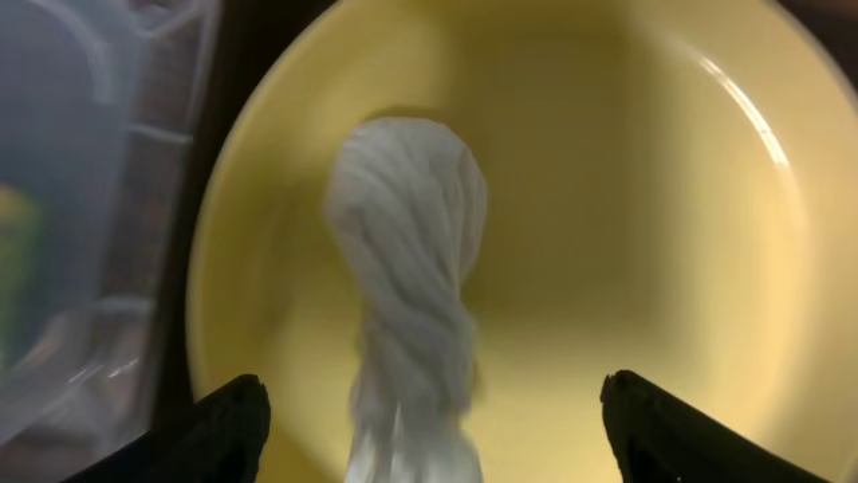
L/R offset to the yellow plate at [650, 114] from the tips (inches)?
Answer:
2.6 in right
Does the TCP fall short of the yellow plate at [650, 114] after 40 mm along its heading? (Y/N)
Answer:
Y
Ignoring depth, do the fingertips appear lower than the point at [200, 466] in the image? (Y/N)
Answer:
N
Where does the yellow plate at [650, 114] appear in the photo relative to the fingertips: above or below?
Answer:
above
